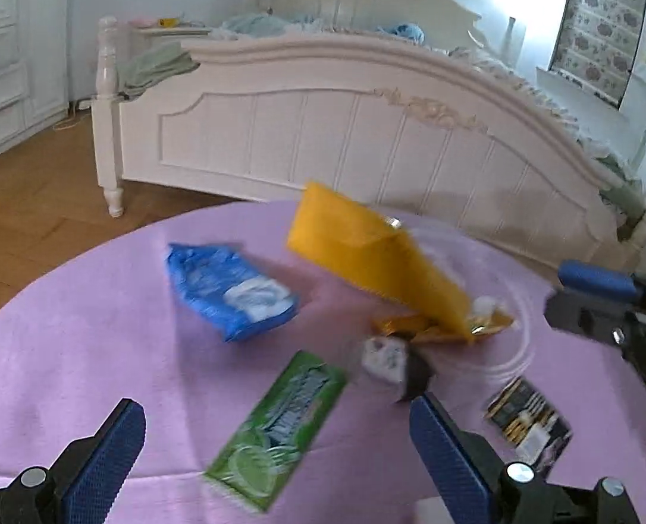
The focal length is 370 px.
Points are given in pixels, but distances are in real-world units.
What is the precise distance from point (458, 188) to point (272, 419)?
102.1cm

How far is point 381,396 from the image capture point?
0.18 m

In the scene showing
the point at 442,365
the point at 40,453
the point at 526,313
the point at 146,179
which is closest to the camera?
the point at 40,453

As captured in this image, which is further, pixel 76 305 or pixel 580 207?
pixel 580 207

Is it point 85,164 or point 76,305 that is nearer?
point 76,305

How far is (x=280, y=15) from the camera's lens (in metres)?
2.47

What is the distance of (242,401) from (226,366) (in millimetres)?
22

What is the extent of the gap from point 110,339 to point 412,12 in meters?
3.09

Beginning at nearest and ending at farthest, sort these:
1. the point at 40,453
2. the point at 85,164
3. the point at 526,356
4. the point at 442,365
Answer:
1. the point at 40,453
2. the point at 442,365
3. the point at 526,356
4. the point at 85,164

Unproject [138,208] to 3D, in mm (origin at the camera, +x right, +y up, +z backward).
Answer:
(-687, 219, -1251)

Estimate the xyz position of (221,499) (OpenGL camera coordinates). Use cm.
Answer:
(-4.1, -10.0, -12.7)

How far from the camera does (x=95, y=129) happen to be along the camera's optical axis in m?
0.95

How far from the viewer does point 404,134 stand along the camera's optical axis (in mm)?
963

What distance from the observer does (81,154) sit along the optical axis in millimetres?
1535

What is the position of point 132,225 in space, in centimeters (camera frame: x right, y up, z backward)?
(-65.7, 14.2, -115.9)

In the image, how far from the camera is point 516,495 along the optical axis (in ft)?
0.20

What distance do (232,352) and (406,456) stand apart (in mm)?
108

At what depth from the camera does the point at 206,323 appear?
19.8 cm

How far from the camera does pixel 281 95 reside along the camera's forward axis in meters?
0.92

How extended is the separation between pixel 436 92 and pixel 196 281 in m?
0.90

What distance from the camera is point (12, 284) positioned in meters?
0.82

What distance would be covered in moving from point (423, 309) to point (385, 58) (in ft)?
2.69

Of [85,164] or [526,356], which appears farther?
[85,164]
